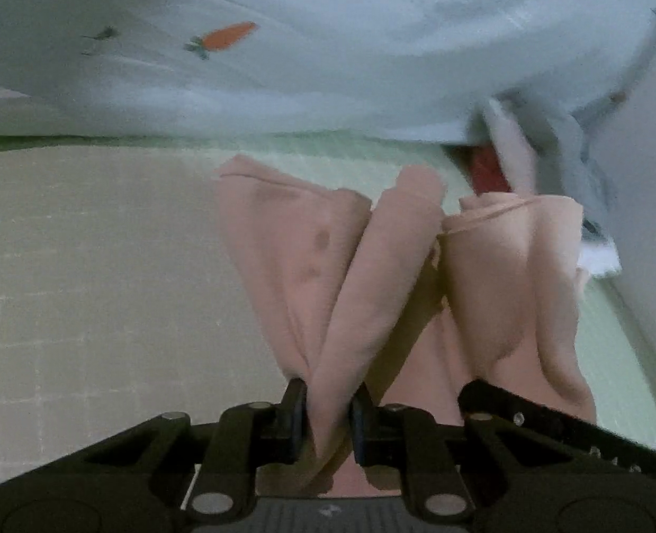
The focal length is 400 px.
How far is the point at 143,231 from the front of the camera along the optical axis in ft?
1.052

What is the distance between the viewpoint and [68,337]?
0.234m

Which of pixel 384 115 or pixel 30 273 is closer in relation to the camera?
pixel 30 273

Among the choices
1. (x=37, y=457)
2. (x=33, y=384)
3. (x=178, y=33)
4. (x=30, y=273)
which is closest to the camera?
(x=37, y=457)

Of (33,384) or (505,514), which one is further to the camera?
(33,384)

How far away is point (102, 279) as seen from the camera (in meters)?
0.274

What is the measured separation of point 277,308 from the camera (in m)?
0.130

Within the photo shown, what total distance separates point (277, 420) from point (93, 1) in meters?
0.385

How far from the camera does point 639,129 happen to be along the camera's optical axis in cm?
53.1

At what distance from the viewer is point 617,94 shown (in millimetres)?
557

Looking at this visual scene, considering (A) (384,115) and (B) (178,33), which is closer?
(B) (178,33)

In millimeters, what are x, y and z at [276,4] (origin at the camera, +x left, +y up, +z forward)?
(50, 260, 323)

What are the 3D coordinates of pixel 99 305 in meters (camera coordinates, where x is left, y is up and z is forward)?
(0.172, -0.027, 0.258)

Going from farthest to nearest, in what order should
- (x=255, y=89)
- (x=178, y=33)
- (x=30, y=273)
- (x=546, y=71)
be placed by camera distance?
(x=546, y=71) > (x=255, y=89) > (x=178, y=33) > (x=30, y=273)

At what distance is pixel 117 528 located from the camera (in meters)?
0.043

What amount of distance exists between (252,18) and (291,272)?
1.073ft

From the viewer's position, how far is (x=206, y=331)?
0.914ft

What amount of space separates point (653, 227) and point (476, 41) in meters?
0.469

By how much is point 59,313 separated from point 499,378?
0.290 metres

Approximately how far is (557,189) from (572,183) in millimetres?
25

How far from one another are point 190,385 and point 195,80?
319mm

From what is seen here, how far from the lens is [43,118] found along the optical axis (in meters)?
0.337

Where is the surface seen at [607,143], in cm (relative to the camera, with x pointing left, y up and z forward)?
(-54.3, 25.1, 59.7)
